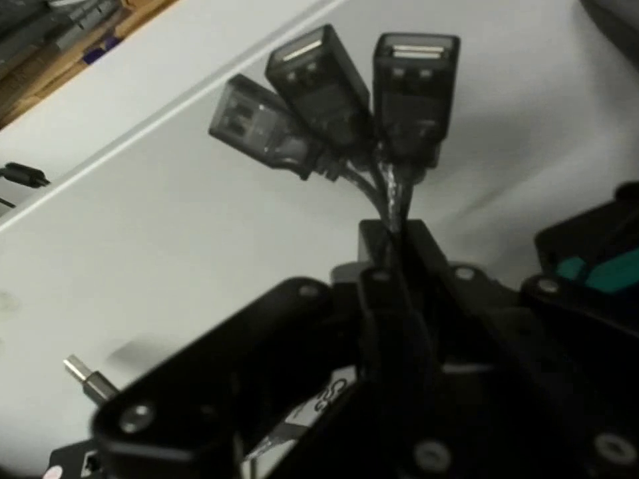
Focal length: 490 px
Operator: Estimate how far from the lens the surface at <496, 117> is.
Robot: Close to 18.9 centimetres.
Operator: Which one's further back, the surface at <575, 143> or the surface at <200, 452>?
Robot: Probably the surface at <575, 143>.
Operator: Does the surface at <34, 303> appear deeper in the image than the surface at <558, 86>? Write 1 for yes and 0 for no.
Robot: 1
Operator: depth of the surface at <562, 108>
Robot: 18.9 centimetres or so.
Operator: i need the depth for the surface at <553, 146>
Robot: It's 19.9 centimetres away.
